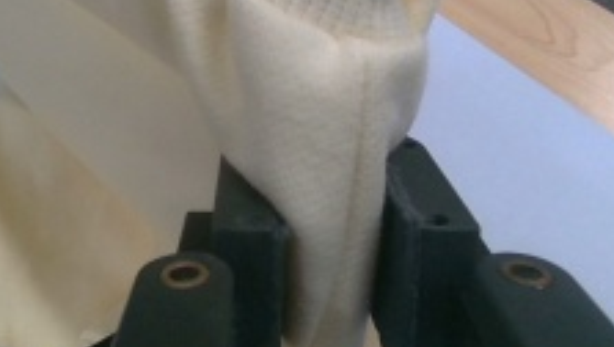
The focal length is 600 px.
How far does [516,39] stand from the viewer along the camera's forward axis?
32.1 cm

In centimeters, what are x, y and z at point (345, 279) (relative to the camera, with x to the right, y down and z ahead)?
(0.5, 1.5, 8.5)

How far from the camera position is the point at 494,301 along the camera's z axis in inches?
2.63

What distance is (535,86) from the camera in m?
0.276

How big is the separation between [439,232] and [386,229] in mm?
10

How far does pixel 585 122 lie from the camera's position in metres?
0.268

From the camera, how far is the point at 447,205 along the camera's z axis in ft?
0.262

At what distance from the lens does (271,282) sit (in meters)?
0.076

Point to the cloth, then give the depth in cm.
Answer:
(315, 23), 6.9 cm

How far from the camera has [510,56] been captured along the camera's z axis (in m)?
0.314

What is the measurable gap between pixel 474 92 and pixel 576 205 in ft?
0.208

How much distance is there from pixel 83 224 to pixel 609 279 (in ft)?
0.621

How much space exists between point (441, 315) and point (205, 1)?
4.9 cm

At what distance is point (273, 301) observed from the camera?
77 mm

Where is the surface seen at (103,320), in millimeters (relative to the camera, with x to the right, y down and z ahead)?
(-63, 45, 183)

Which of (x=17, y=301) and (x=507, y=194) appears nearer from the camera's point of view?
(x=17, y=301)

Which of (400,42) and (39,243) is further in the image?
(39,243)

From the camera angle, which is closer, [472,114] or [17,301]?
[17,301]
